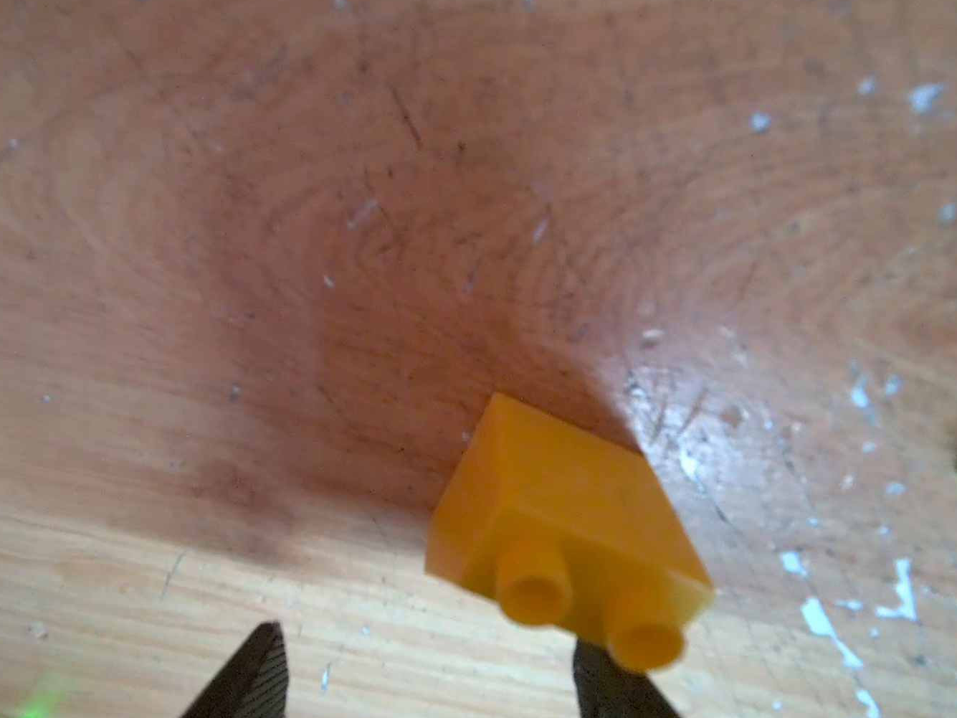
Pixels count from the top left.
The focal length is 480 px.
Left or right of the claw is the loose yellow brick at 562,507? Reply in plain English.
My answer: right.
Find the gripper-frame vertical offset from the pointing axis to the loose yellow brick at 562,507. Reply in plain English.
About 4.2 centimetres up.
